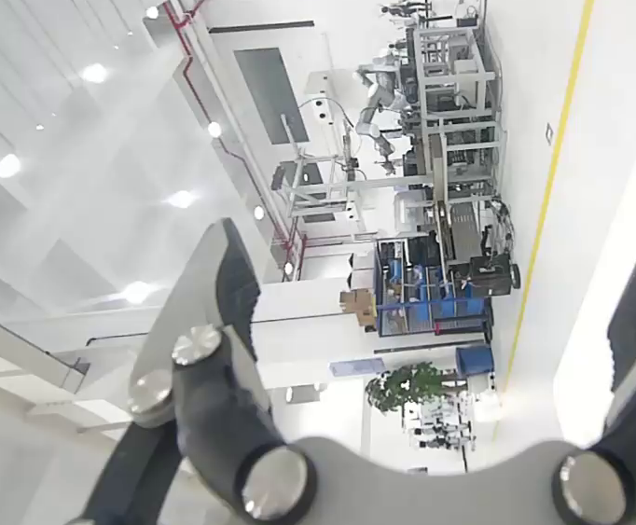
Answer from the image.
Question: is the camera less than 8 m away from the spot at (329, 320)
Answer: Yes.

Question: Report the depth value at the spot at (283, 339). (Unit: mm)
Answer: 6142 mm.

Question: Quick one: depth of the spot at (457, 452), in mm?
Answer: 6800 mm.

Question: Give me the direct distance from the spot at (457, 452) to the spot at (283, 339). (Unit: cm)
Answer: 337.2 cm.

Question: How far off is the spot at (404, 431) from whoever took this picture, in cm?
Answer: 696.3 cm.

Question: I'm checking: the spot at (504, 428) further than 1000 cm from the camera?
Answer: No.

